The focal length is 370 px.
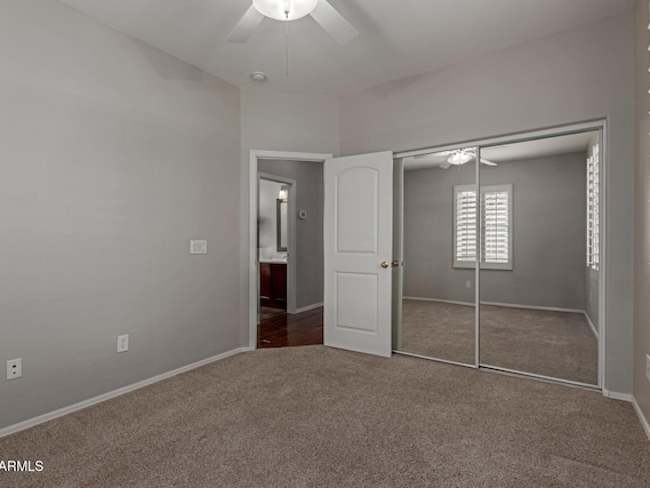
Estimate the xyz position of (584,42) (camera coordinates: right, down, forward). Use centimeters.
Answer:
(192, -149, 273)

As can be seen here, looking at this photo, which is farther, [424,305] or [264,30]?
[424,305]

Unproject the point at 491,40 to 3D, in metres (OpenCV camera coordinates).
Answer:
(1.34, -1.63, 2.95)

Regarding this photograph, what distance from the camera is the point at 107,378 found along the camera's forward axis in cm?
272

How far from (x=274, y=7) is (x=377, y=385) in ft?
8.60

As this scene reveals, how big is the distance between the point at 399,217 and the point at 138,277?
240 centimetres

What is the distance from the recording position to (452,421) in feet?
7.51

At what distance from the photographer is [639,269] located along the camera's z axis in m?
2.38

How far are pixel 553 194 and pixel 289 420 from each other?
2.70 metres

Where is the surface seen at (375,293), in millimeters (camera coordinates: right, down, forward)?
(505, 493, 3707)

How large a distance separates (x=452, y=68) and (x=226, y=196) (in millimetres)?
2448

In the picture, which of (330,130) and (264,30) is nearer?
(264,30)

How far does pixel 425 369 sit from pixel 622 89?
8.49 feet

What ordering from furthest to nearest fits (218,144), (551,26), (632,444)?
(218,144)
(551,26)
(632,444)

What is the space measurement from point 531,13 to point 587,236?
5.58ft

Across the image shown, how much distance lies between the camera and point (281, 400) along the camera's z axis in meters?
2.61

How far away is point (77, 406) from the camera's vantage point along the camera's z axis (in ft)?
8.27

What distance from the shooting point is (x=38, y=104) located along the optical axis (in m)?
2.34

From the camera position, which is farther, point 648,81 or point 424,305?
point 424,305

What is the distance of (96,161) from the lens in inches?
104

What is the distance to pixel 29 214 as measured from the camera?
90.5 inches

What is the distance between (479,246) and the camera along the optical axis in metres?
3.33

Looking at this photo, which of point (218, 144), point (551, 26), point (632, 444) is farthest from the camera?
point (218, 144)
